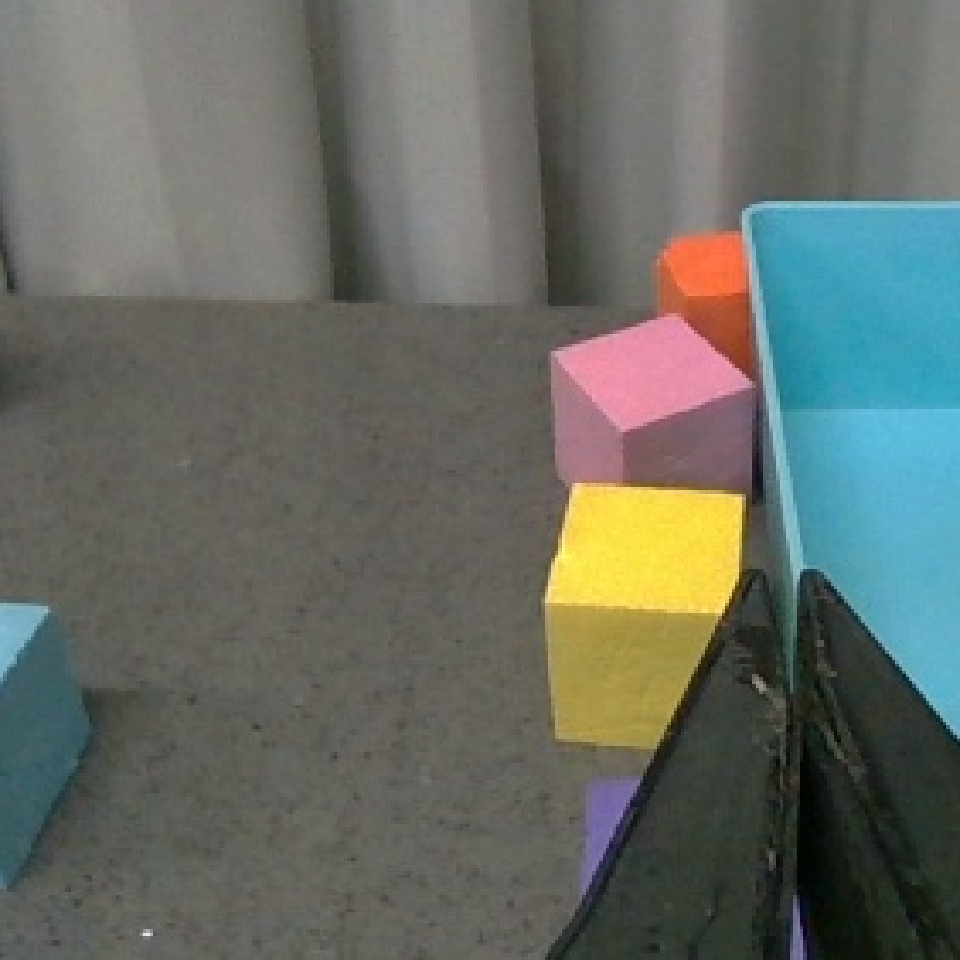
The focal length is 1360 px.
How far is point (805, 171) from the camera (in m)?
0.712
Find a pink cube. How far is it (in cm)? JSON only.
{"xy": [651, 406], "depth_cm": 50.9}
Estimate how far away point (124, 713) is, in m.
0.463
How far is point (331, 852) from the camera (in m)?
0.415
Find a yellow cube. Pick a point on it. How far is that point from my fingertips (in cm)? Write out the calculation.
Where the fingertips would meet: at (741, 607), depth ≈ 10.0 cm
Yellow cube: at (645, 573), depth ≈ 42.6 cm
Ahead = object depth - fingertip depth = 42.6 - 10.0 = 32.6 cm
Right of the fingertips ≈ -0.5 cm
Down from the fingertips ≈ 6.3 cm
Total distance = √(ahead² + right² + down²) = √(32.6² + (-0.5)² + 6.3²) = 33.2 cm
